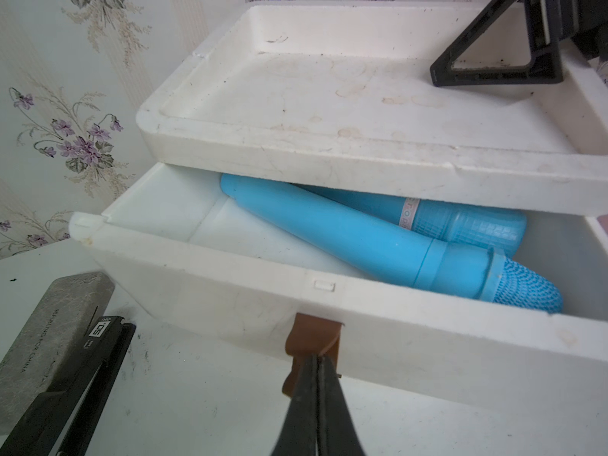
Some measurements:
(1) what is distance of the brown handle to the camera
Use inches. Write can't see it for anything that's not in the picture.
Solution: 3.9 in.
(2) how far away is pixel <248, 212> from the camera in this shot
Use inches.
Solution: 8.2 in.
